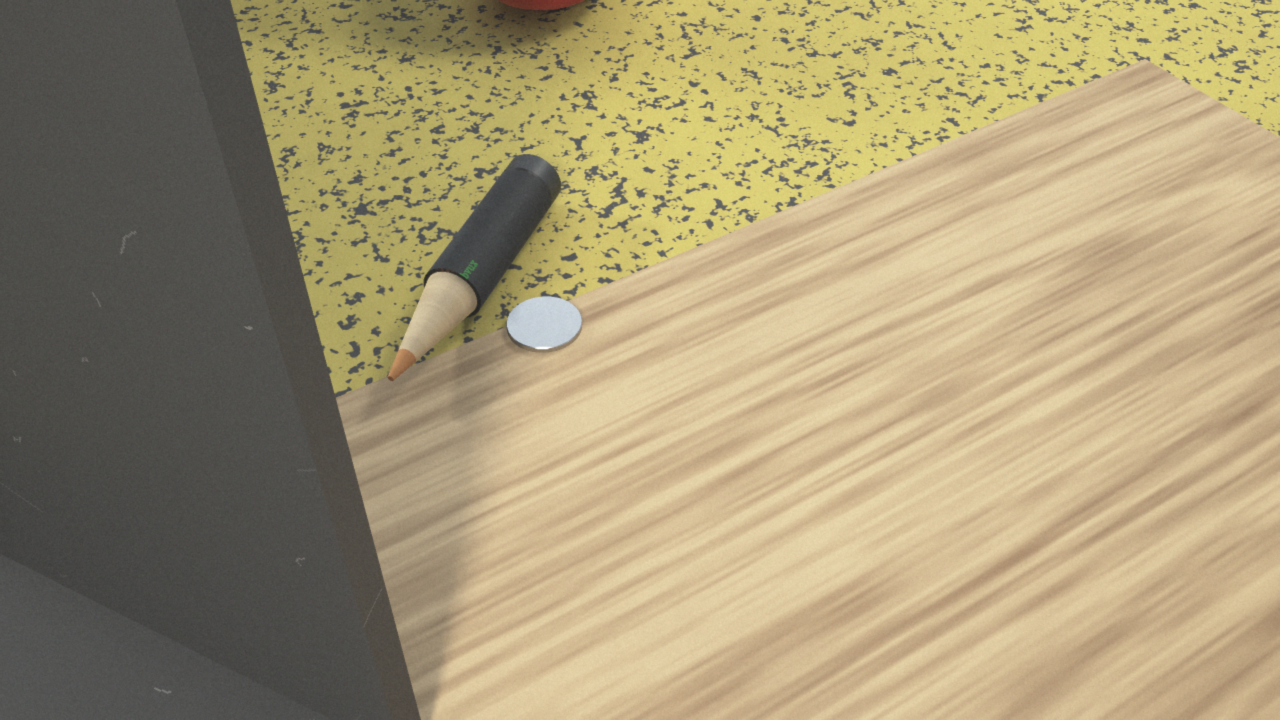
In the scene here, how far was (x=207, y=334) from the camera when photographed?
0.175 m

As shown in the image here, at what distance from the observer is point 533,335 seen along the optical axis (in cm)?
34.7

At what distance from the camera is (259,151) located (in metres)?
0.151

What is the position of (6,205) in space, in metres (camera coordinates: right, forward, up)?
(-0.092, 0.177, 0.022)

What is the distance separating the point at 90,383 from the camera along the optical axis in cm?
20.4

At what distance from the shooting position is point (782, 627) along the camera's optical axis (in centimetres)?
28.1

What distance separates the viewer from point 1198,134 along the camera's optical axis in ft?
1.370

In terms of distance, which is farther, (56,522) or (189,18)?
(56,522)

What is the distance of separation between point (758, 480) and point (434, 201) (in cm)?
15.1

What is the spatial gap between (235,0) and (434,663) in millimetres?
319

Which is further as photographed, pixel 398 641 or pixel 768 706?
pixel 768 706

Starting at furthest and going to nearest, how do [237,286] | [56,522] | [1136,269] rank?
[1136,269]
[56,522]
[237,286]

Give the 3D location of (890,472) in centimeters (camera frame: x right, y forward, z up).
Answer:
(6.4, 31.4, -2.9)

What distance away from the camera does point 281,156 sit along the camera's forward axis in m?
0.412

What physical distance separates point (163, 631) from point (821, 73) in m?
0.296

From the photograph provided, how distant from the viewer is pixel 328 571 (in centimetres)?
20.9

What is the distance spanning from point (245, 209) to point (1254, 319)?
30.2 centimetres
